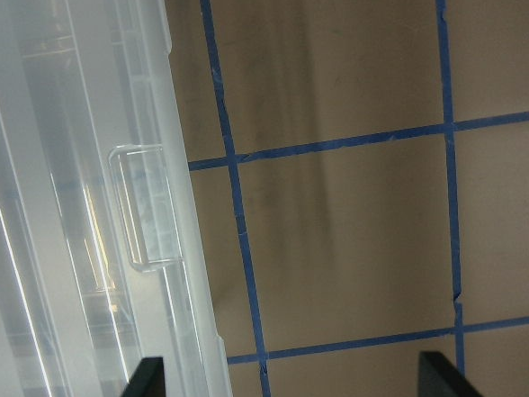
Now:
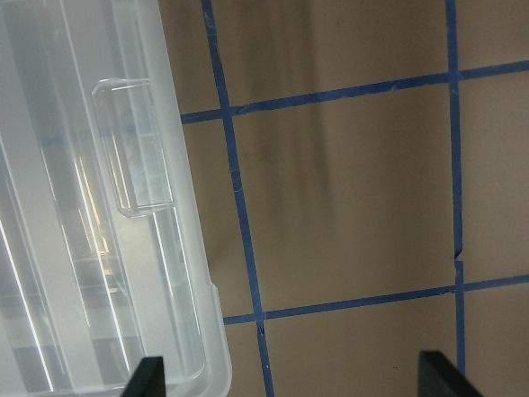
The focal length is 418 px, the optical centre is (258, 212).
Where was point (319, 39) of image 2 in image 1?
[321, 92]
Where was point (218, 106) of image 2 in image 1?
[224, 154]
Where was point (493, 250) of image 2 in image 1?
[491, 293]
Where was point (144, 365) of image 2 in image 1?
on the gripper
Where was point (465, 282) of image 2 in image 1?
[464, 323]
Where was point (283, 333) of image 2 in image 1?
[286, 373]
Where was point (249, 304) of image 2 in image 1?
[252, 344]
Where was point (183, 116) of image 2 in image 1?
[191, 163]
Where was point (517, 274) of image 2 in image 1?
[516, 316]
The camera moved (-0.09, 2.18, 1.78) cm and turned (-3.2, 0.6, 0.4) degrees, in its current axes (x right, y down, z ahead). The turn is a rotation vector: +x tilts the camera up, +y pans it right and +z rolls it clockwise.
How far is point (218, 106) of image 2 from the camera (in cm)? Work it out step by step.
Match in image 1: (224, 154)
Lens distortion: small
Without the rotation = (224, 154) rotated by (3.2, -0.6, -0.4) degrees = (219, 130)
Parallax in y = 130 − 106 = 24 px
Pixels from centre = 130 − 212 = -82 px
Depth = (focal length × move down − pixels from centre × move ahead) / parallax = (418 × 2.18 − (-82) × 1.78) / 24 = (911.24 − (-145.96)) / 24 = 1057.2 / 24 = 44.1 cm
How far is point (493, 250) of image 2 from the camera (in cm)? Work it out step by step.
Match in image 1: (491, 293)
Lens distortion: small
Without the rotation = (491, 293) rotated by (3.2, -0.6, -0.4) degrees = (484, 267)
Parallax in y = 267 − 250 = 17 px
Pixels from centre = 267 − 212 = 55 px
Depth = (focal length × move down − pixels from centre × move ahead) / parallax = (418 × 2.18 − 55 × 1.78) / 17 = (911.24 − 97.9) / 17 = 813.34 / 17 = 47.8 cm
